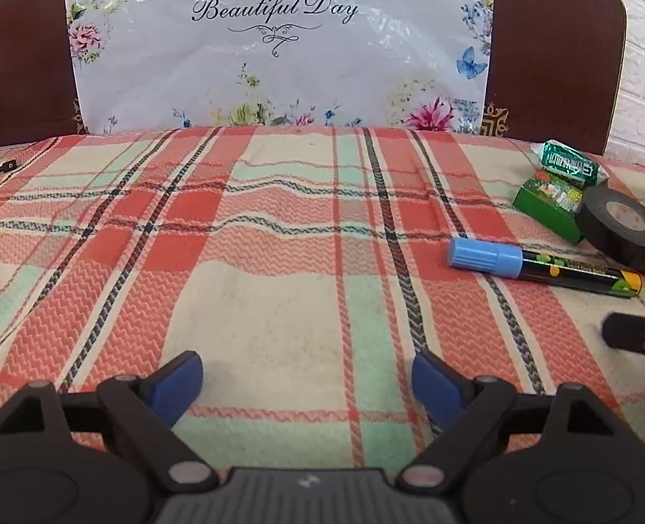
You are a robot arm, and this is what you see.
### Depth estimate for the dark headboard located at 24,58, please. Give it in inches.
12.7 in, roughly.

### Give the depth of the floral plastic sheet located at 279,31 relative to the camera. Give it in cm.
Its depth is about 34.3 cm.

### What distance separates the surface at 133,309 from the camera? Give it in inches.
I'd estimate 6.5 in.

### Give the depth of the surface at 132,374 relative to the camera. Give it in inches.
Roughly 5.4 in from the viewpoint.

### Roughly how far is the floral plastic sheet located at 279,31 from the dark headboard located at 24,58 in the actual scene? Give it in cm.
Roughly 31.1 cm.

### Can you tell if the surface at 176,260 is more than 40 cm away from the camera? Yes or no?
no

